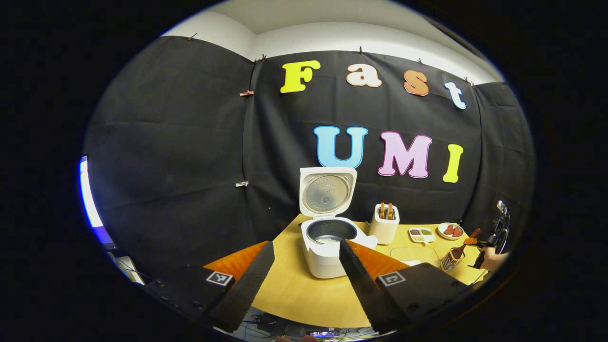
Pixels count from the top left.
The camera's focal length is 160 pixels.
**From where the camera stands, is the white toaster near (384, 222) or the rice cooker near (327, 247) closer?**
The rice cooker.

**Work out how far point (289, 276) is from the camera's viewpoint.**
17.2 in.

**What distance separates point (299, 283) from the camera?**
15.8 in.

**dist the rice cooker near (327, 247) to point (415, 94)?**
43.8 in.

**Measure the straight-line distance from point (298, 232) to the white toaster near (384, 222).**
18.0 in.

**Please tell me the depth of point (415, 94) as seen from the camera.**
26.3 in.

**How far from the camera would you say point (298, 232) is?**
30.7 in.

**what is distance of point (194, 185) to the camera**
26.2 in.

